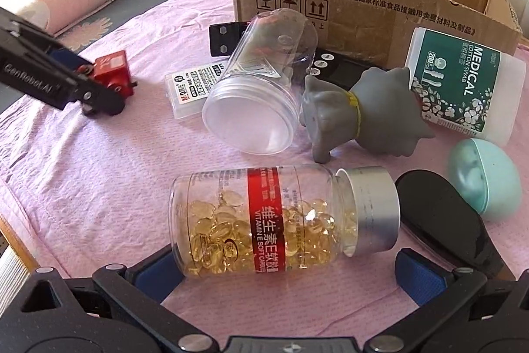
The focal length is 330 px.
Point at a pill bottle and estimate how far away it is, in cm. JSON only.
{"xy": [275, 218], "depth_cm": 12.6}
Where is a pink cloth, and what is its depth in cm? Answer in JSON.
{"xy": [81, 188], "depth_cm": 17.7}
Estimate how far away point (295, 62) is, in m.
0.19
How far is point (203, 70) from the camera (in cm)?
24.4
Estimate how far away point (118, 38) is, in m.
0.32
